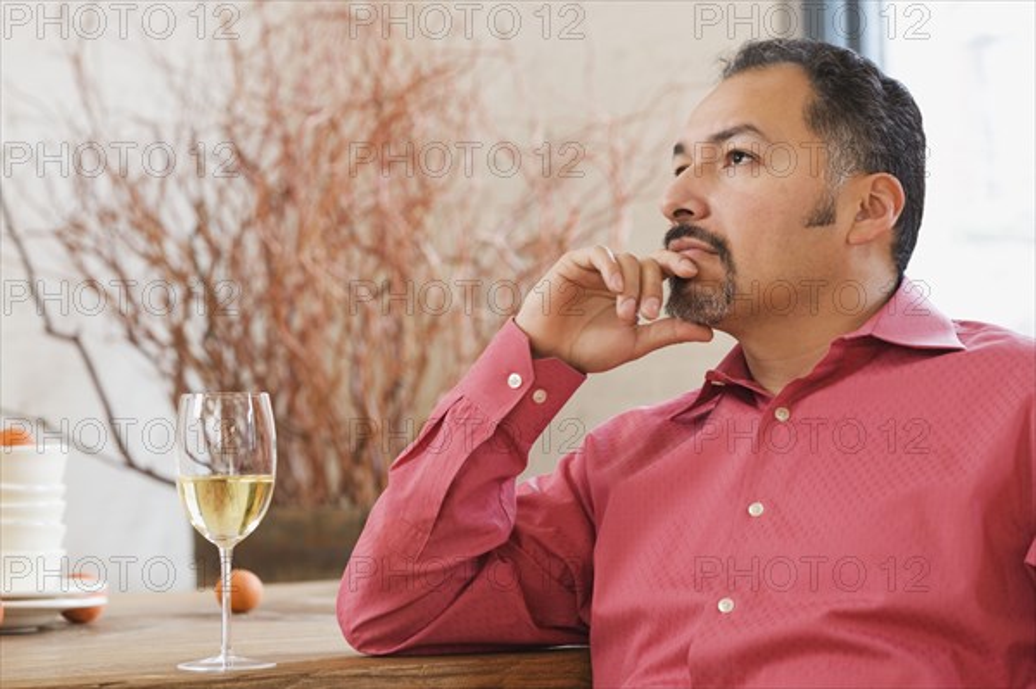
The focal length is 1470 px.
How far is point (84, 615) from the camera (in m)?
1.764
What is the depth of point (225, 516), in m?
1.397
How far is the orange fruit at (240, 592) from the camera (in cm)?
186.5
